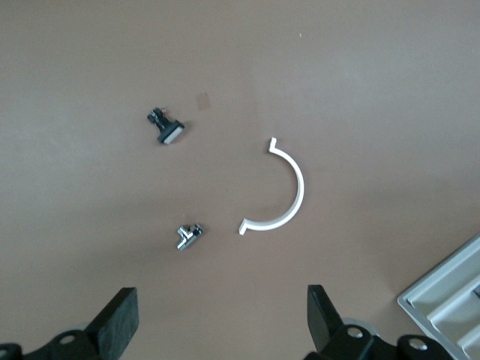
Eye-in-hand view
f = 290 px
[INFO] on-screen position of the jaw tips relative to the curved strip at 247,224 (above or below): below
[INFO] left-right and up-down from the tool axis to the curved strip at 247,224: 2.0 cm to the right; 5.3 cm down
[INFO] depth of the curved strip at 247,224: 56.6 cm
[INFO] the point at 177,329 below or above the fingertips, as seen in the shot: below
